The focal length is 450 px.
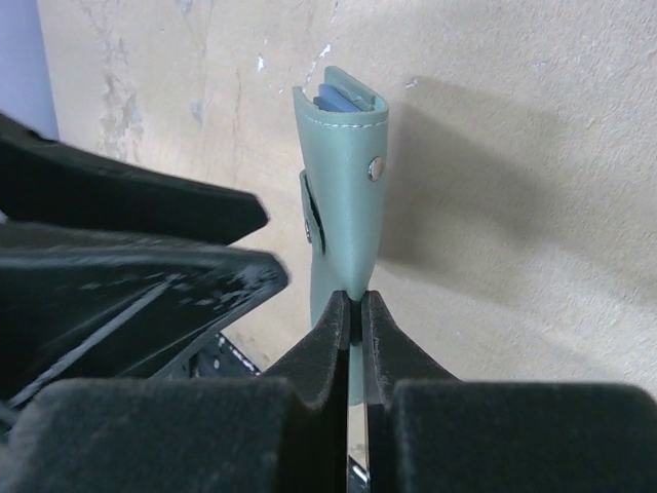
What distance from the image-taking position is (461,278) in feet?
0.643

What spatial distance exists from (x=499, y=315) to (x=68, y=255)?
15.8 centimetres

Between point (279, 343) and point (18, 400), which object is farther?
point (279, 343)

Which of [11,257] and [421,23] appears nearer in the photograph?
[11,257]

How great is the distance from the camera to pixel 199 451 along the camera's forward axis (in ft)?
0.102

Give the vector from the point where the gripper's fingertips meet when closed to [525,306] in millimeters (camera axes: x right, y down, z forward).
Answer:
(71, 7, 27)

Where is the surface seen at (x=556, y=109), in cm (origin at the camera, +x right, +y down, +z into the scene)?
(8.0, -4.8, 15.0)

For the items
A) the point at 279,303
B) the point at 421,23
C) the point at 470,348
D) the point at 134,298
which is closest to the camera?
the point at 134,298

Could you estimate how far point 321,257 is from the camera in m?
0.154

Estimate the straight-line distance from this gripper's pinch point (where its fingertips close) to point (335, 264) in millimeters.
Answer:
17

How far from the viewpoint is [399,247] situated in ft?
0.716

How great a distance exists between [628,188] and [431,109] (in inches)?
3.23

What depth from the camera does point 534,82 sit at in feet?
0.502

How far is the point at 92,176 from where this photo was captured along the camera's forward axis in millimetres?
157

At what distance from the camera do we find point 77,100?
50.0 cm

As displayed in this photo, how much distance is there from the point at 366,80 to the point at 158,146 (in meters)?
0.239

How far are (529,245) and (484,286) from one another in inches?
1.11

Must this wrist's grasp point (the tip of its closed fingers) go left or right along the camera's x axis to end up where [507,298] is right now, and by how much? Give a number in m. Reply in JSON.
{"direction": "right", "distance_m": 0.066}

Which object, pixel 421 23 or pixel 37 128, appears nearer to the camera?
pixel 421 23

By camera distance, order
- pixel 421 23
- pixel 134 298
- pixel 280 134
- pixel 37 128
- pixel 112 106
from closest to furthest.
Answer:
pixel 134 298
pixel 421 23
pixel 280 134
pixel 112 106
pixel 37 128

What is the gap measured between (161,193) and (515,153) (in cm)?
13.2

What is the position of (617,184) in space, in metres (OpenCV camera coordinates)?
(0.096, -0.021, 0.141)

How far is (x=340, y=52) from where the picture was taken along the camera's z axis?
21.5 cm

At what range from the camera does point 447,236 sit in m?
0.196

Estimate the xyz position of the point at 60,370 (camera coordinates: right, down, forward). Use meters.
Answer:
(-0.073, 0.034, 0.126)

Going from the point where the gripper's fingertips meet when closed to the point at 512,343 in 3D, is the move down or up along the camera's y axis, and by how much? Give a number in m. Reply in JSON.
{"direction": "down", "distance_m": 0.024}

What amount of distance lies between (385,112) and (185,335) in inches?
3.54
